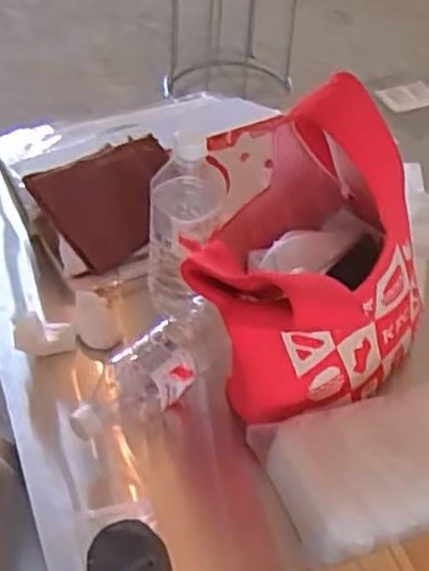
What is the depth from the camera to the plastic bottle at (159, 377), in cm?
71.9
